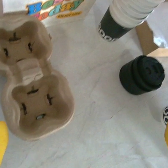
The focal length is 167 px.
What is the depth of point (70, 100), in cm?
28.4
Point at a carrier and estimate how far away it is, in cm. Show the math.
Position in the image: (32, 71)
Opposite edges: (6, 14), (48, 135)
Apparent size = √((48 − 6)² + (135 − 14)²) = 128 px
Real size ≈ 21.9 cm
Depth = focal length × real size / apparent size = 167 × 21.9 / 128 = 28.6 cm
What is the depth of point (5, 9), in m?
0.286
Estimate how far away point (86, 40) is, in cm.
43.7
